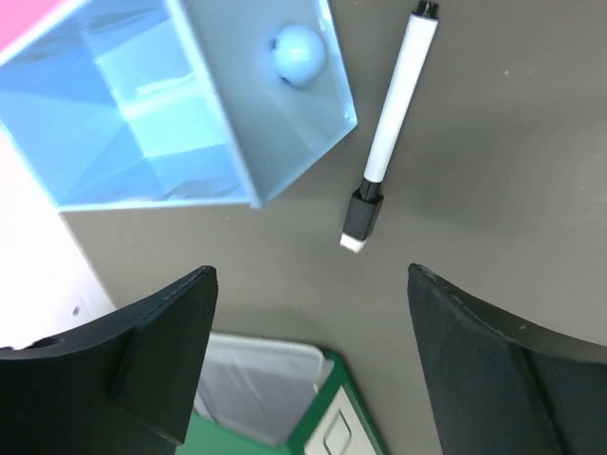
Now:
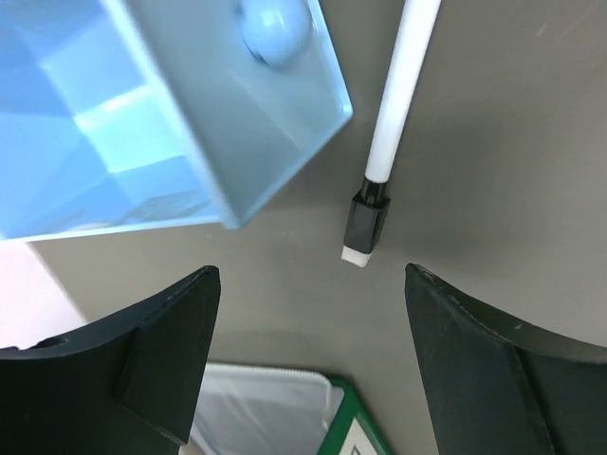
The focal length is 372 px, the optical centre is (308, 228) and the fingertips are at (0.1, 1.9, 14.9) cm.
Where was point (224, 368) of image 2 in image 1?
[229, 339]
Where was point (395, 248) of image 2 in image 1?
[387, 236]
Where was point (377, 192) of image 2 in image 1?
[372, 190]
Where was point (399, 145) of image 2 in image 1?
[393, 153]
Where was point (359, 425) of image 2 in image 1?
[345, 392]
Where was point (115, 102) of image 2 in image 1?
[156, 96]
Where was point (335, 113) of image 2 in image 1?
[343, 123]
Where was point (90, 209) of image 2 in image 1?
[130, 187]
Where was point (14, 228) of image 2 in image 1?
[63, 199]
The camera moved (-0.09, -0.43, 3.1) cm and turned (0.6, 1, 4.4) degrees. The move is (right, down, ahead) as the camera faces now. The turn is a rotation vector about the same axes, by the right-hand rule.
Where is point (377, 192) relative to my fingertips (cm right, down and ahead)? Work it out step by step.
In image 1: (372, 190)
Lens distortion: small
Corrected for the turn = (372, 190) rotated by (-0.6, -1, -4.4) degrees = (362, 189)
Shift in x = 362 - 377 = -15 px
Pixels from centre = 362 - 308 = 54 px
Depth = (focal length * move right - pixels from centre * move ahead) / shift = (372 * (-0.09) - 54 * 3.1) / (-15) = (-33.48 - 167.4) / (-15) = -200.88 / (-15) = 13.4 cm
Right of the camera = (x - centre x) * depth / focal length = (377 - 308) * 13.4 / 372 = 2.5 cm
Down from the camera = (y - centre y) * depth / focal length = (192 - 228) * 13.4 / 372 = -1.3 cm
From the fingertips = (right, down, depth) - fingertips = (2.5, -1.3, 13.4) - (0.1, 1.9, 14.9) = (2.4, -3.2, -1.5) cm
Between the fingers? no
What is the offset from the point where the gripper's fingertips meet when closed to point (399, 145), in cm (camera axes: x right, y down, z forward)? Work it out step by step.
In image 1: (393, 153)
Lens distortion: small
Corrected for the turn = (393, 153) rotated by (-0.6, -1, -4.4) degrees = (380, 151)
Shift in x = 380 - 399 = -19 px
Pixels from centre = 380 - 308 = 72 px
Depth = (focal length * move right - pixels from centre * move ahead) / shift = (372 * (-0.09) - 72 * 3.1) / (-19) = (-33.48 - 223.2) / (-19) = -256.68 / (-19) = 13.5 cm
Right of the camera = (x - centre x) * depth / focal length = (399 - 308) * 13.5 / 372 = 3.3 cm
Down from the camera = (y - centre y) * depth / focal length = (145 - 228) * 13.5 / 372 = -3.0 cm
From the fingertips = (right, down, depth) - fingertips = (3.3, -3.0, 13.5) - (0.1, 1.9, 14.9) = (3.2, -4.9, -1.4) cm
Between the fingers? no
